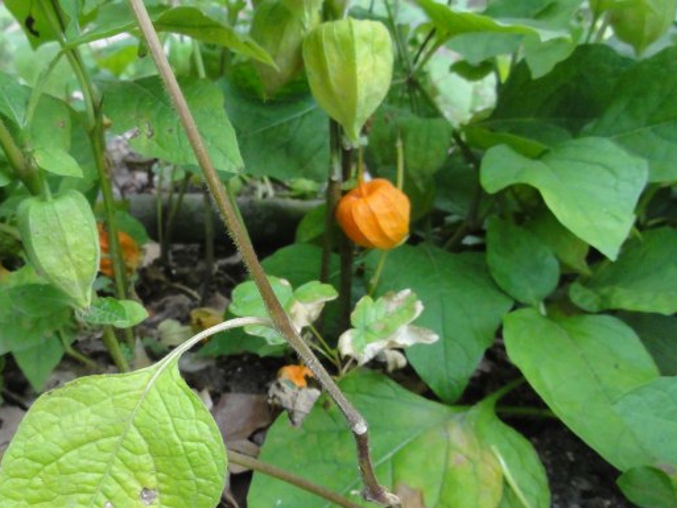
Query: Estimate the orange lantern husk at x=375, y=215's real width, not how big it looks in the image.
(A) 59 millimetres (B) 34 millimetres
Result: B
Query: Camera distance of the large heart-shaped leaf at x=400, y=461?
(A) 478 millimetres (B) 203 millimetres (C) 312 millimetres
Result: A
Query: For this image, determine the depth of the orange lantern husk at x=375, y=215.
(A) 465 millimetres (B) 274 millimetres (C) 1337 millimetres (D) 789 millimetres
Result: A
